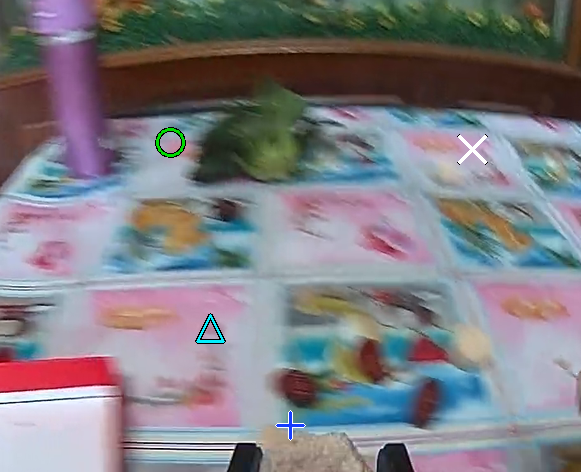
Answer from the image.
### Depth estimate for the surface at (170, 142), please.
approx. 625 millimetres

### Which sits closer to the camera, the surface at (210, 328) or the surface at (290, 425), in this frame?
the surface at (290, 425)

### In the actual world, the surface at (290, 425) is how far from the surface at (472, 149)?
approx. 454 millimetres

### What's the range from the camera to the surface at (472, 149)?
approx. 596 millimetres

